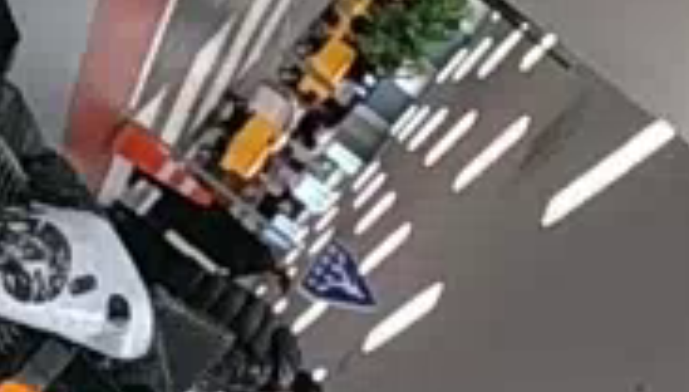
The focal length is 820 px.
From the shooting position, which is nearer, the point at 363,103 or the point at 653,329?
the point at 653,329

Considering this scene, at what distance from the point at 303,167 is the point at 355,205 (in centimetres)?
61.8

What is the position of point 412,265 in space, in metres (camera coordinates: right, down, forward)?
(0.515, 0.546, 6.370)

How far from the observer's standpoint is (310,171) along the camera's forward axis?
7.76 metres

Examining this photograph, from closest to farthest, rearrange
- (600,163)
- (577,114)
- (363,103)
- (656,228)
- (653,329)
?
1. (653,329)
2. (656,228)
3. (600,163)
4. (577,114)
5. (363,103)

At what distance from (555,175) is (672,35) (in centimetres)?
305.0

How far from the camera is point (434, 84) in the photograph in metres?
8.38

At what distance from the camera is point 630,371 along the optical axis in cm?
324.4

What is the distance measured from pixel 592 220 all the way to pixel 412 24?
394.3cm

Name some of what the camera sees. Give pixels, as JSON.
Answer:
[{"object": "white packet", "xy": [65, 295]}]

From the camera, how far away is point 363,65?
7.88m

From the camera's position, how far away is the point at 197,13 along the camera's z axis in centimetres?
480.6

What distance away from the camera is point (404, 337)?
18.150 feet

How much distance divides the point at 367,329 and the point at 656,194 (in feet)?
8.09

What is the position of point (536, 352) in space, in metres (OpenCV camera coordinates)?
(0.914, 0.753, 3.938)

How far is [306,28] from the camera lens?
7724mm

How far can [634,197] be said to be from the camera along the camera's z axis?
4301 millimetres

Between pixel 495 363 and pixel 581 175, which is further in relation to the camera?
pixel 581 175
